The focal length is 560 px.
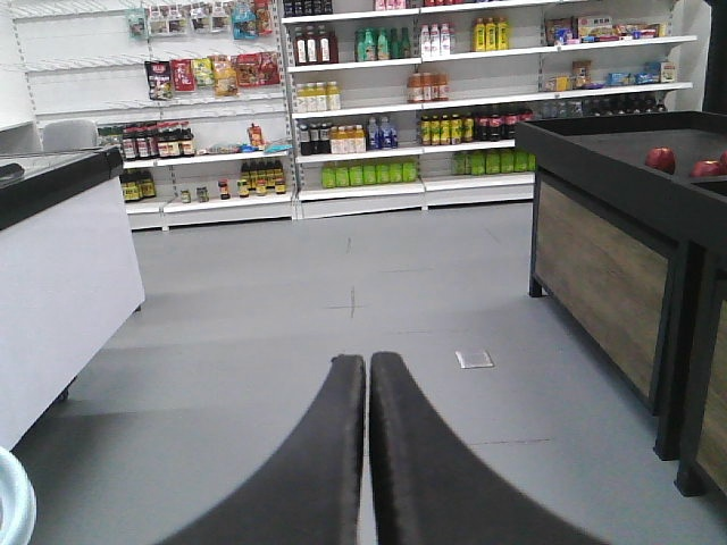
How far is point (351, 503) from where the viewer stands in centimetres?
6.8

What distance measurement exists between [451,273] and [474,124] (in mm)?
1611

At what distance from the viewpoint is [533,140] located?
6.715 ft

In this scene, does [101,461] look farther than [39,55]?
No

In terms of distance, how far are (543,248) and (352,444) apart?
2300mm

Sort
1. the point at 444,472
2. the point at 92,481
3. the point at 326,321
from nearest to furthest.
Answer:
the point at 444,472
the point at 92,481
the point at 326,321

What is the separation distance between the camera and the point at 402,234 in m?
3.50

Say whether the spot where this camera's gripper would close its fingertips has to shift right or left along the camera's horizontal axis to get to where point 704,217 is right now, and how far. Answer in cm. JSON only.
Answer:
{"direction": "right", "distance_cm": 65.6}

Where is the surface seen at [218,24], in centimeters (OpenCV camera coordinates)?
(-99.1, -160.4, 392.1)

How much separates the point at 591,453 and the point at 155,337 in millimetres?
1715

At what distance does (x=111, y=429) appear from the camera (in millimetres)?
1776

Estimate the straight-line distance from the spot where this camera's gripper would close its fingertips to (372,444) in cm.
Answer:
1.5

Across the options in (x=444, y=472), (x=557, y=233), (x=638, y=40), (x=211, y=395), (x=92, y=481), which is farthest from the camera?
(x=638, y=40)

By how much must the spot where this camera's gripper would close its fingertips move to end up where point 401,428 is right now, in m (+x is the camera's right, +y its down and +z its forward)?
(0.006, -0.003, -0.033)

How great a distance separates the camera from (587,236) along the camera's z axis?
1.81 m

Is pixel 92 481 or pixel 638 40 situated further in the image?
pixel 638 40

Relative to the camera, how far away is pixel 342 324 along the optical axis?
2361mm

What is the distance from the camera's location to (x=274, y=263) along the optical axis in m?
3.15

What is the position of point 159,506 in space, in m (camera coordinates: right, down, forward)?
(-0.513, 0.642, 1.441)

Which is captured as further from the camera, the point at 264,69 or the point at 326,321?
the point at 264,69

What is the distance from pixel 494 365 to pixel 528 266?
1002 mm

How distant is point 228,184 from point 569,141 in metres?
2.83

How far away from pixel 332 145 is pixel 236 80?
0.84 m

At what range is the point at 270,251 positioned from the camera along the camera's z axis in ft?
10.99

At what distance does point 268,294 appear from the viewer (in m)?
2.73

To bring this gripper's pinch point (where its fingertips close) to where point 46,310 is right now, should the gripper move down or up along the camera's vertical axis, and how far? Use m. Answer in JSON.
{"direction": "down", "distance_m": 0.100}

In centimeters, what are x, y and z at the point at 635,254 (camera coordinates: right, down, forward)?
(73.1, -0.1, 150.9)
